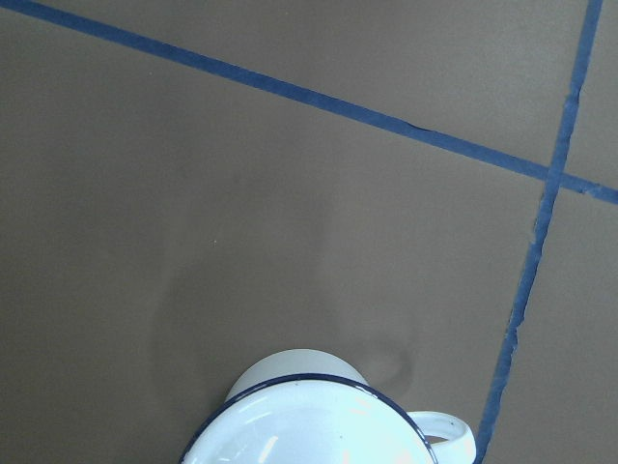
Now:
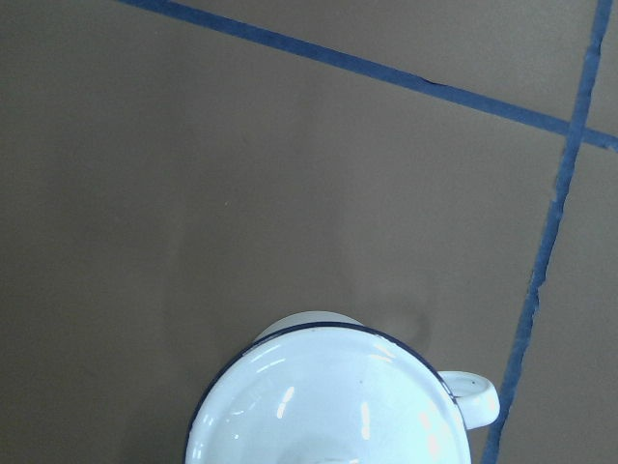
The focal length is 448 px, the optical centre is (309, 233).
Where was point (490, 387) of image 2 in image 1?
[467, 431]
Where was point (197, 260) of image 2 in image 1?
[186, 296]
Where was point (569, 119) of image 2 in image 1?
[548, 165]
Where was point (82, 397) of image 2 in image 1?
[69, 431]
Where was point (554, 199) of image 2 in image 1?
[533, 242]
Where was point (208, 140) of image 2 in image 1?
[199, 179]
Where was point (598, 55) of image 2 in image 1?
[576, 104]
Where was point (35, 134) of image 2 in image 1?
[29, 170]
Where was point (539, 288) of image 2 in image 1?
[517, 328]
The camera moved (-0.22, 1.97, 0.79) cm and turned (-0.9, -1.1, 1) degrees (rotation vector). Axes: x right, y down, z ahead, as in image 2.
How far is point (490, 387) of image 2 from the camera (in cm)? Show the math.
In image 1: (467, 431)
Lens distortion: small
Without the rotation = (467, 431) rotated by (0.9, 1.1, -1) degrees = (479, 421)
Parallax in y = 421 - 387 = 34 px
Pixels from centre = 421 - 233 = 188 px
Depth = (focal length * move down - pixels from centre * move ahead) / parallax = (448 * 1.97 - 188 * 0.79) / 34 = (882.56 - 148.52) / 34 = 734.04 / 34 = 21.6 cm
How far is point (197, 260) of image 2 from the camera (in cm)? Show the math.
In image 1: (186, 296)
Lens distortion: small
Without the rotation = (186, 296) rotated by (0.9, 1.1, -1) degrees = (196, 291)
Parallax in y = 291 - 260 = 31 px
Pixels from centre = 291 - 233 = 58 px
Depth = (focal length * move down - pixels from centre * move ahead) / parallax = (448 * 1.97 - 58 * 0.79) / 31 = (882.56 - 45.82) / 31 = 836.74 / 31 = 27.0 cm
